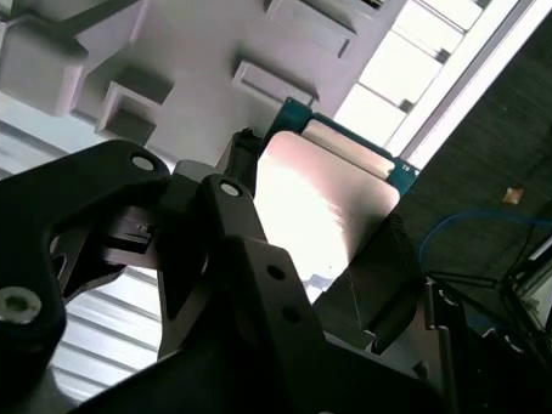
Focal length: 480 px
farther item, the point at <32, 287> vs the point at <124, 28>: The point at <124, 28>
measured depth of the point at <190, 50>: 31.6 cm
foreground pick, the point at <423, 118> vs the point at <141, 305>: The point at <423, 118>
the point at <511, 37> distance from viewpoint: 31.4 cm
